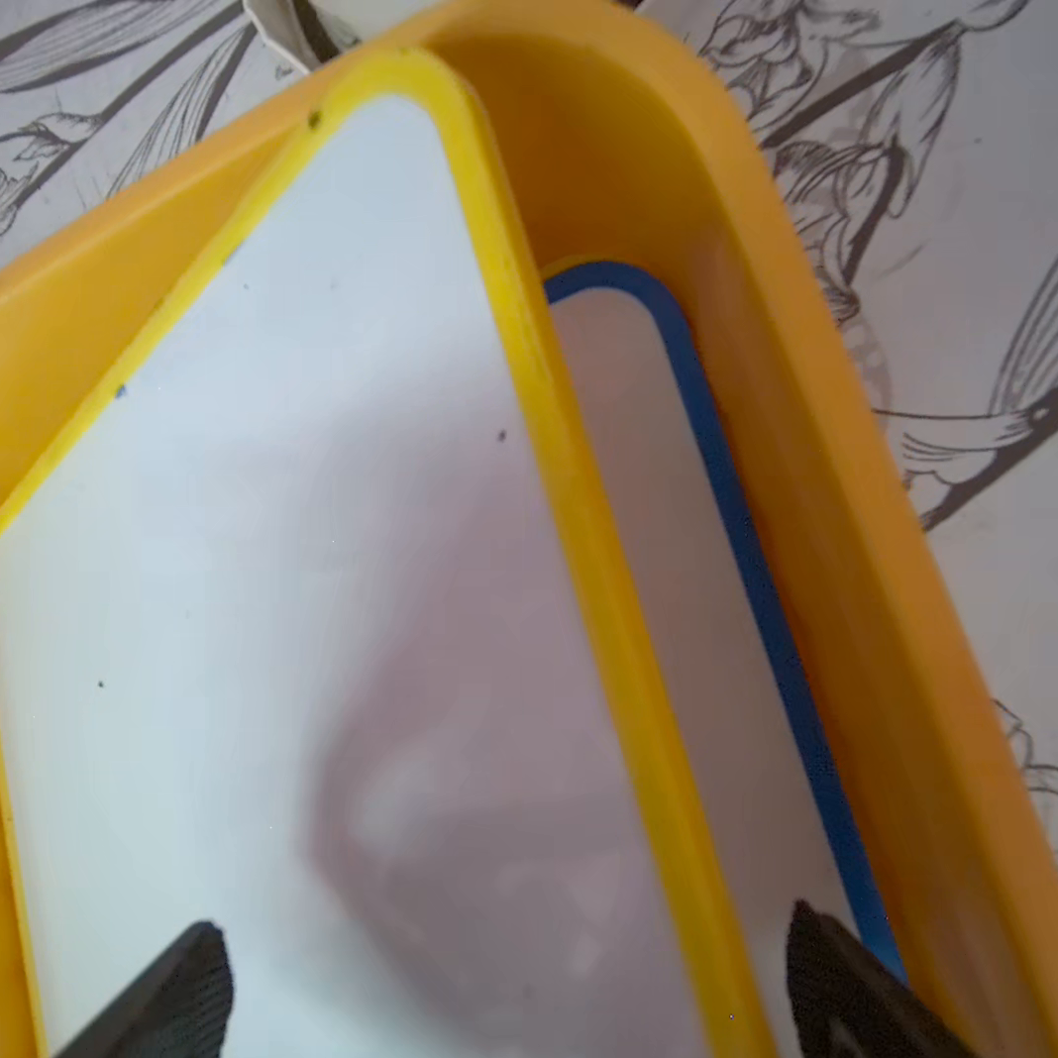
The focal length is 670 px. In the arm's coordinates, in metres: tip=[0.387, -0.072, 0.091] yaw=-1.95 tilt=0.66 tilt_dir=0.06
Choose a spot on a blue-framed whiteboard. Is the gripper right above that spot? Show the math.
Blue-framed whiteboard: pixel (643, 494)
Going straight down, the gripper lands at: (606, 835)
Offset right in the picture ≈ 0.015 m
Offset up in the picture ≈ 0.073 m
Picture right, in the arm's axes = (cos(yaw), sin(yaw)) = (cos(-1.95), sin(-1.95)) = (-0.370, -0.929)
Picture up, in the arm's axes = (-sin(yaw), cos(yaw)) = (0.929, -0.370)
Move = offset right · picture right + offset up · picture up = 0.015 · (-0.370, -0.929) + 0.073 · (0.929, -0.370) = (0.062, -0.041) m
Goal = tip + move = (0.387, -0.072) + (0.062, -0.041) = (0.449, -0.113) m
Distance to move = √(0.062² + (-0.041)²) = 0.074 m
Lined up (within 0.02 m)? 0.074 ≥ 0.02, so no
